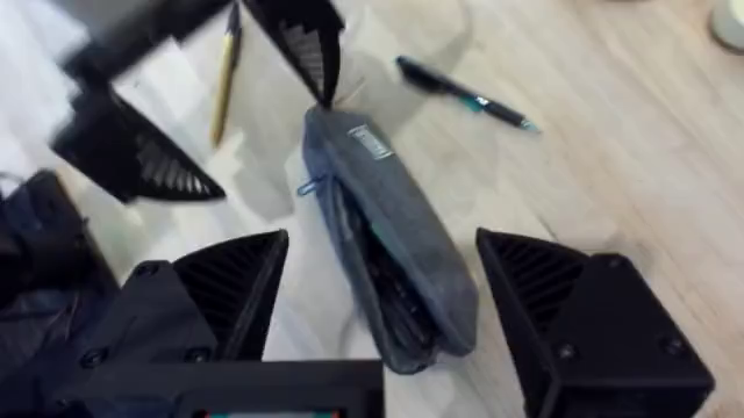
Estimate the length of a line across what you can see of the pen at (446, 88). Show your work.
Actual span ≈ 13.8 cm
Opposite edges: (398, 64), (534, 132)
Span in pixels = √((534 - 398)² + (132 - 64)²) = 152 px
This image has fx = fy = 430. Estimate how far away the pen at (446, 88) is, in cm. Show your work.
Distance = focal length × actual span / span in pixels = 430 × 13.8 / 152 = 39.0 cm
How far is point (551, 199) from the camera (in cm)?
36.5
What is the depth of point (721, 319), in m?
0.333
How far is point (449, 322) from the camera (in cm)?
30.7
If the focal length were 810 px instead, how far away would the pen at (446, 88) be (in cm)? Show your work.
Distance = focal length × actual span / span in pixels = 810 × 13.8 / 152 = 73.5 cm
